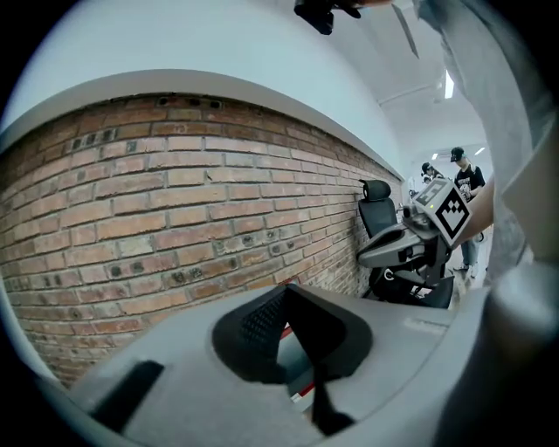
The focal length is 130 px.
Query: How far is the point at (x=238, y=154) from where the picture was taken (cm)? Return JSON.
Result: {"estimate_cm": 43.6}
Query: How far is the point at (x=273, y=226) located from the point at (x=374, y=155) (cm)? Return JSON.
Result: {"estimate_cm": 126.3}
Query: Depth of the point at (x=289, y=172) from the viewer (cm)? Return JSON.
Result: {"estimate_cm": 56.9}
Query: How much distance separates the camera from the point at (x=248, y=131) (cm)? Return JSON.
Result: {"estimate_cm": 45.2}
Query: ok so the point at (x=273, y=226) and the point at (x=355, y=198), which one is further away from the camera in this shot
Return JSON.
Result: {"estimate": "point at (x=355, y=198)"}
